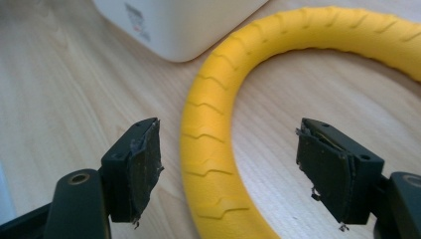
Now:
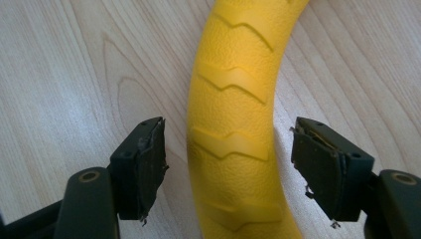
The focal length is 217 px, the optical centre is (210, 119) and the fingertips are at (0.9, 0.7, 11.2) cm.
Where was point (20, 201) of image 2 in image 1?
out of view
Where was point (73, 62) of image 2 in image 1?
[97, 147]
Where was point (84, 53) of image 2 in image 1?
[105, 140]
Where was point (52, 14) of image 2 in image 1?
[83, 120]
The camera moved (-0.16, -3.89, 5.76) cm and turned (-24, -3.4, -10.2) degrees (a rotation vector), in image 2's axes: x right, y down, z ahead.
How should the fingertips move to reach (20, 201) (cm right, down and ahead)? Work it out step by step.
Same point in image 1: out of view, so can't triangulate
Depth ≈ 12.8 cm
Right of the camera = (x − centre x) × depth ÷ focal length = (20 − 210) × 12.8 ÷ 217 = -11.2 cm
Down from the camera = (y − centre y) × depth ÷ focal length = (201 − 119) × 12.8 ÷ 217 = 4.8 cm
Offset = (right, down, depth) − fingertips = (-11.2, 4.8, 12.8) − (0.9, 0.7, 11.2) = (-12.1, 4.1, 1.6) cm
Between the fingers? no
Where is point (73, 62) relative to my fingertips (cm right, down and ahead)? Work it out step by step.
Same point in image 1: (97, 147)
Lens distortion: small
With the camera's turn undone = (97, 147) rotated by (24, 3.4, 10.2) degrees = (112, 35)
Parallax in x = 112 − 73 = 39 px
Pixels from centre = 112 − 210 = -98 px
Depth = (focal length × move right − pixels from centre × move ahead) ÷ parallax = (217 × (-0.16) − (-98) × 5.76) ÷ 39 = (-34.72 − (-564.48)) ÷ 39 = 529.76 ÷ 39 = 13.6 cm
Right of the camera = (x − centre x) × depth ÷ focal length = (73 − 210) × 13.6 ÷ 217 = -8.6 cm
Down from the camera = (y − centre y) × depth ÷ focal length = (62 − 119) × 13.6 ÷ 217 = -3.6 cm
Offset = (right, down, depth) − fingertips = (-8.6, -3.6, 13.6) − (0.9, 0.7, 11.2) = (-9.5, -4.3, 2.4) cm
Between the fingers? no
